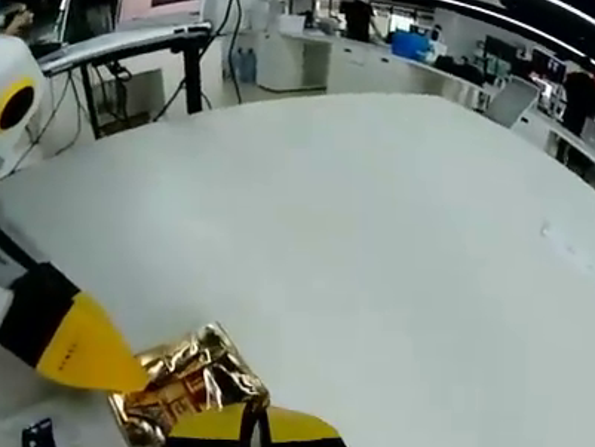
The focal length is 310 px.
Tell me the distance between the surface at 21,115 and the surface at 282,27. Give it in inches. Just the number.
141.4
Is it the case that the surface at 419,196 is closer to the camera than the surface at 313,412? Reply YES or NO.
NO
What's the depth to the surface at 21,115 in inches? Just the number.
3.8
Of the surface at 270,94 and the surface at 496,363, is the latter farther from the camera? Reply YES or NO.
NO
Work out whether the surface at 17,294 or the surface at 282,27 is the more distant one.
surface at 282,27
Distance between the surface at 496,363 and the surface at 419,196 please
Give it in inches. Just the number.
6.9
